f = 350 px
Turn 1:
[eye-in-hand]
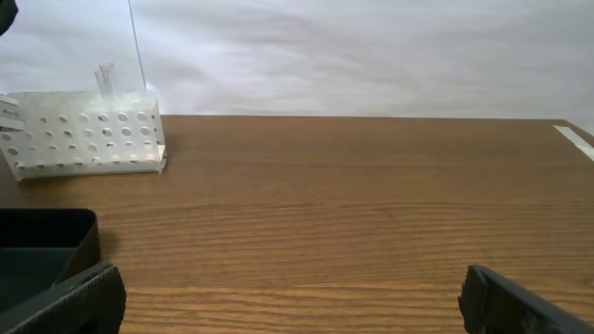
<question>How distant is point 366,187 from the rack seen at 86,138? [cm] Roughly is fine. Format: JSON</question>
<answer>{"result_cm": 35}</answer>
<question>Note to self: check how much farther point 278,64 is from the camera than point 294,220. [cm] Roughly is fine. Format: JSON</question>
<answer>{"result_cm": 21}</answer>
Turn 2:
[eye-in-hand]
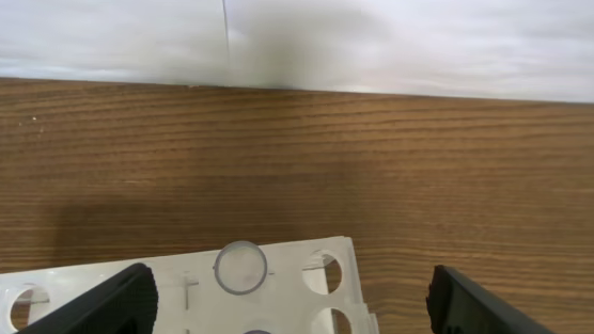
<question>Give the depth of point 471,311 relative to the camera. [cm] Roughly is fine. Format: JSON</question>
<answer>{"result_cm": 7}</answer>
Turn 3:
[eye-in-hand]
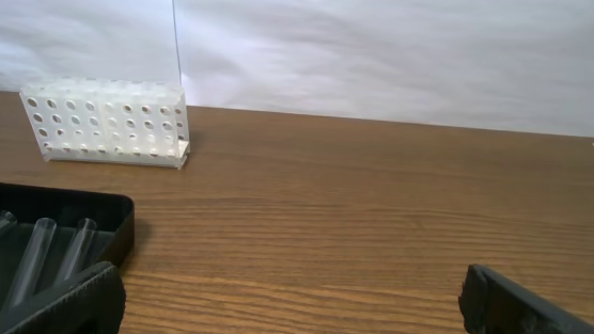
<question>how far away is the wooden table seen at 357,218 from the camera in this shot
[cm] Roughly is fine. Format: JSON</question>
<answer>{"result_cm": 39}</answer>
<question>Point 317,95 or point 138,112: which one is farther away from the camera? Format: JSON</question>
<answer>{"result": "point 317,95"}</answer>
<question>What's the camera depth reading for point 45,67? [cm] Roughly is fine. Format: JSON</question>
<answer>{"result_cm": 61}</answer>
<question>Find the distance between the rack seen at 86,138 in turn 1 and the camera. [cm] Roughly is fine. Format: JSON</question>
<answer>{"result_cm": 42}</answer>
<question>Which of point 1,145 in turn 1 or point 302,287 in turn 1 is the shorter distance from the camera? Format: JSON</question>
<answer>{"result": "point 302,287 in turn 1"}</answer>
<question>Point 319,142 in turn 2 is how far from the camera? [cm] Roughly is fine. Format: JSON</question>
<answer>{"result_cm": 28}</answer>
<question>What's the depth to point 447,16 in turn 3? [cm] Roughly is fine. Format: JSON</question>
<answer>{"result_cm": 54}</answer>
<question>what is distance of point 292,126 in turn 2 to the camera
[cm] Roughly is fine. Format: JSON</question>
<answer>{"result_cm": 28}</answer>
